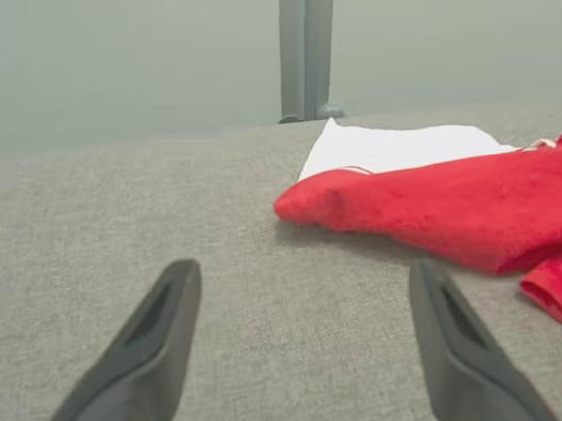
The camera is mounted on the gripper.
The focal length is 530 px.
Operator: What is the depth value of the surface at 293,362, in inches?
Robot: 7.8 in
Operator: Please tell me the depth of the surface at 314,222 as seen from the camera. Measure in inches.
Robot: 9.8 in
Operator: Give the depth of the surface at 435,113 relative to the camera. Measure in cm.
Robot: 42.4 cm
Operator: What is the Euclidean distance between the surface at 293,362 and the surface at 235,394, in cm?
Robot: 2.6 cm
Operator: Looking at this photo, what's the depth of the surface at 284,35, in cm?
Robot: 66.1 cm
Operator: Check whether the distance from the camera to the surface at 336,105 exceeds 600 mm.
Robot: yes
